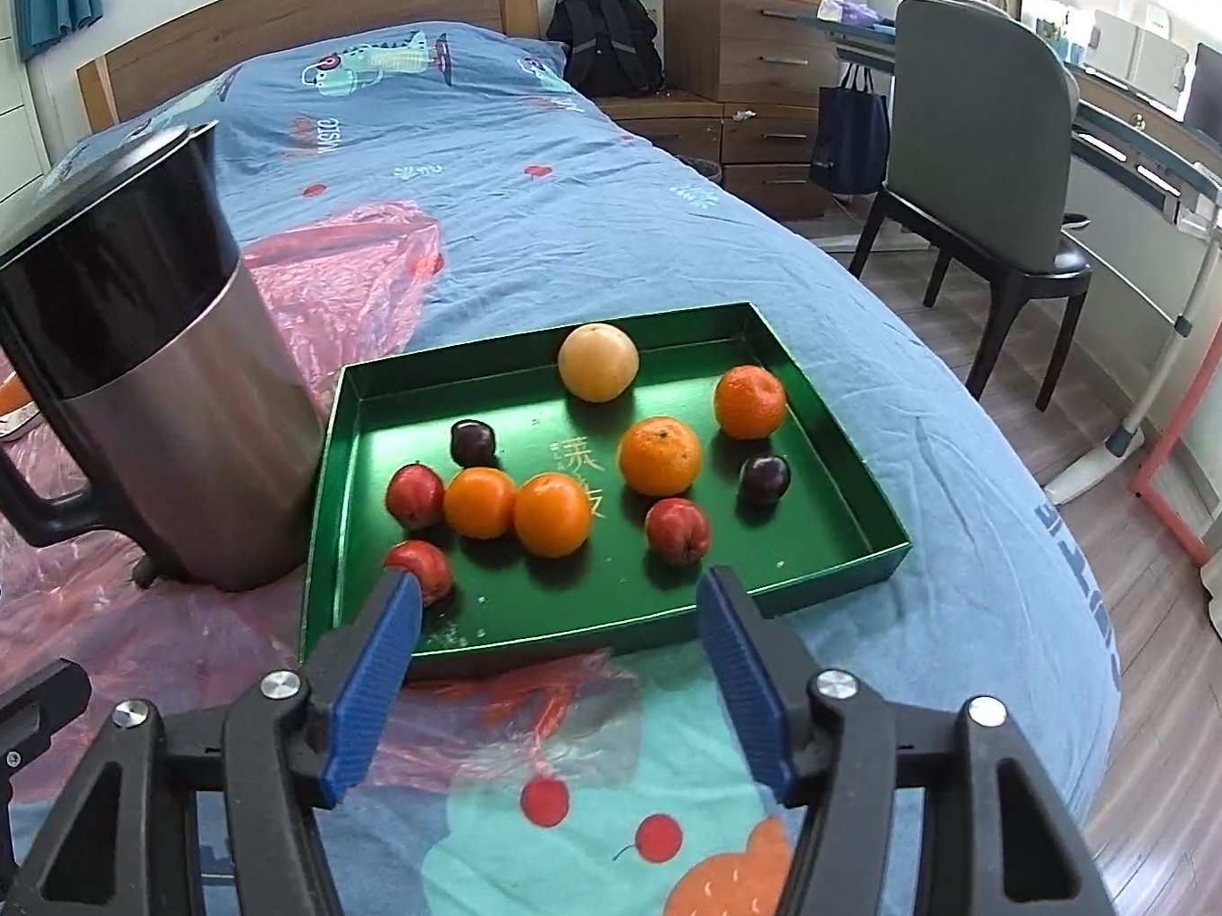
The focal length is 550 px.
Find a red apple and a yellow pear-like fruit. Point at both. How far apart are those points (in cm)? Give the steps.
Red apple: pixel (680, 536), depth: about 25.4 cm
Yellow pear-like fruit: pixel (596, 355), depth: about 34.0 cm
Gap in the image plane: about 10.3 cm
Depth gap = 34.0 - 25.4 = 8.6 cm
Distance = sqrt(gap in the image plane^2 + depth gap^2) = sqrt(10.3^2 + 8.6^2) = 13.4 cm
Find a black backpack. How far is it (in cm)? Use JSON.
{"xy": [606, 28], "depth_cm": 135.0}
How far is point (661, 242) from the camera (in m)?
0.51
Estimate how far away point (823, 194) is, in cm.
165.8
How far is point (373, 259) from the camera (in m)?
0.53
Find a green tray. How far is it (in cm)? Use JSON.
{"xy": [834, 536], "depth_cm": 27.2}
